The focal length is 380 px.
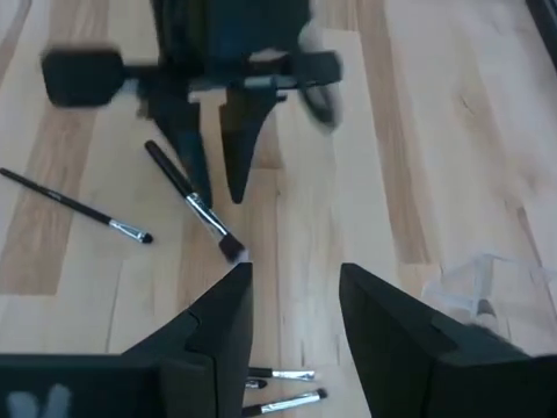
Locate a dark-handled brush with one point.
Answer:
(193, 201)

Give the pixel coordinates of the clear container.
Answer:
(483, 285)

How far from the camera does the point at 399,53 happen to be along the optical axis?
417 mm

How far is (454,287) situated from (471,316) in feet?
0.082

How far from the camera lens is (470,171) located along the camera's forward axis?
0.364 metres

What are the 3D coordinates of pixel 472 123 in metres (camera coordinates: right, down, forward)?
(0.195, -0.086, 0.389)

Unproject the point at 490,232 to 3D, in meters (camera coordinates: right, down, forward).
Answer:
(0.185, 0.021, 0.338)

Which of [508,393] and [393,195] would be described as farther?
[393,195]

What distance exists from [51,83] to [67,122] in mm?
162

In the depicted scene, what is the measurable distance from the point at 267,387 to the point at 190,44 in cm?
22.7

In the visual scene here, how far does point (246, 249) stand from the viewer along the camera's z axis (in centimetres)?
30.2

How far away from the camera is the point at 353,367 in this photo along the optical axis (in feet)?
0.903

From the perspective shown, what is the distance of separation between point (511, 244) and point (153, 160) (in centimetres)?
31.9

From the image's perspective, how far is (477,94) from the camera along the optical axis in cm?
40.6

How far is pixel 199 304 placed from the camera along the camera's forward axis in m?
0.076

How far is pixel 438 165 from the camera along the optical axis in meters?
0.361

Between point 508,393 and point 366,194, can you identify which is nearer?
point 508,393

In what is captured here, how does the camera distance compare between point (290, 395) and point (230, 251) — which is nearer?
point (290, 395)

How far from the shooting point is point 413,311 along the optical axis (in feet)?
0.247
